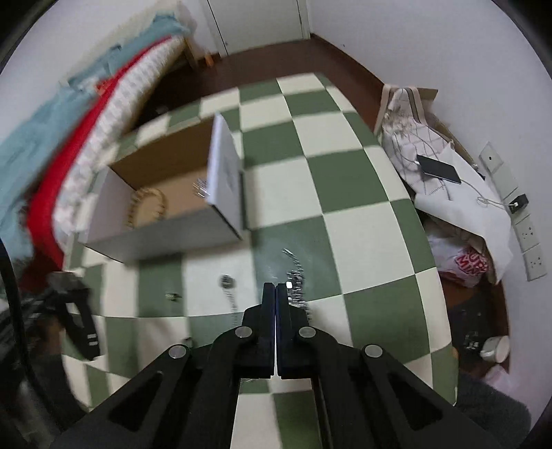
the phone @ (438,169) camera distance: 46 cm
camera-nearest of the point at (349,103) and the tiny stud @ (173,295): The tiny stud @ (173,295)
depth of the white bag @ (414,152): 50 cm
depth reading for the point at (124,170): 24 cm
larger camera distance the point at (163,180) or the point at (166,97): The point at (166,97)
